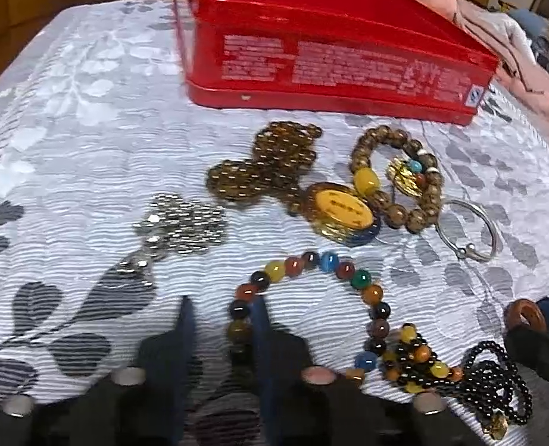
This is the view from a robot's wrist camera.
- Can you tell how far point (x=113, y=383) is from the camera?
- 0.069 m.
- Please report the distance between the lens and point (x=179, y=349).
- 0.087 m.
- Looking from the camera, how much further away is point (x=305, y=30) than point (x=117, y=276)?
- 0.060 m.
